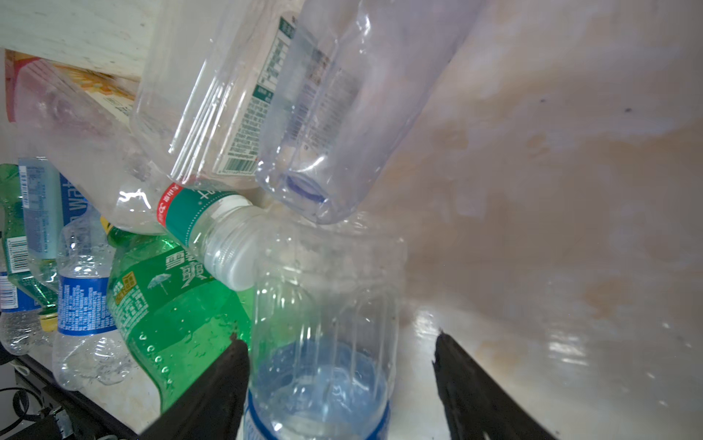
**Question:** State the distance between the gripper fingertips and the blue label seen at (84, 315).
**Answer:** ~22.5 centimeters.

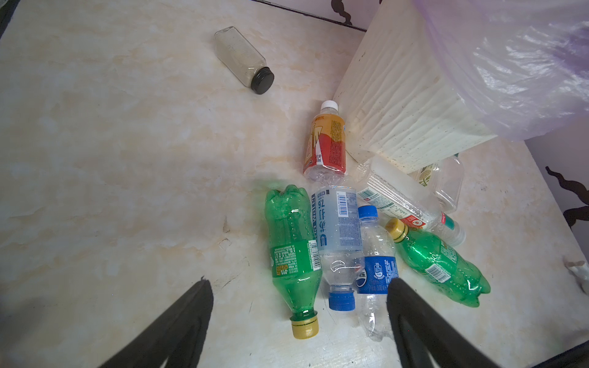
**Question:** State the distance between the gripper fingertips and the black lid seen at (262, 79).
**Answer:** ~31.8 centimeters.

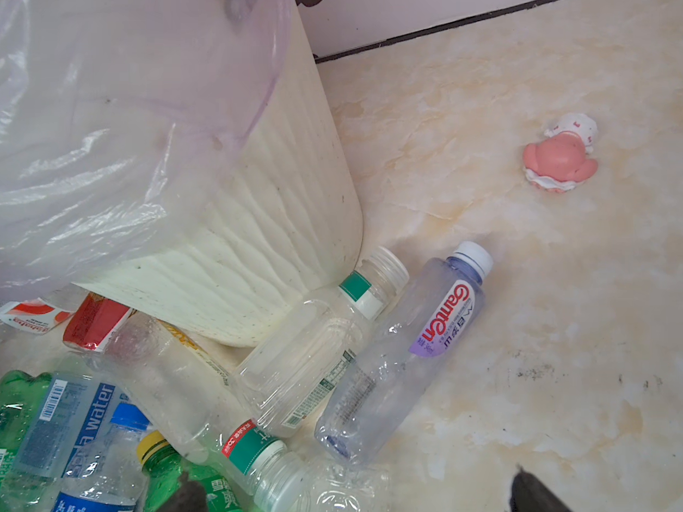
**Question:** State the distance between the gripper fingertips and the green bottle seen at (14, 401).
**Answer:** ~42.5 centimeters.

